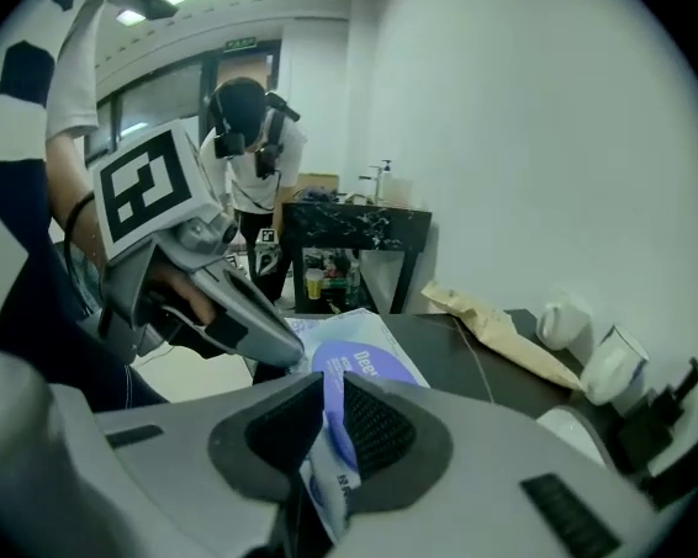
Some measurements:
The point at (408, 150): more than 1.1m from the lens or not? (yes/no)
no

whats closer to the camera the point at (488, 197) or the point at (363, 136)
the point at (488, 197)

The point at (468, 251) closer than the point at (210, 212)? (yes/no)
no

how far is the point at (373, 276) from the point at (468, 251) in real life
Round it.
0.72m

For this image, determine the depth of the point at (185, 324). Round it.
0.10m

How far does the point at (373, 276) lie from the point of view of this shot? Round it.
1.17m

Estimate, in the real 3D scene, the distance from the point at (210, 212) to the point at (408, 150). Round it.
0.91m

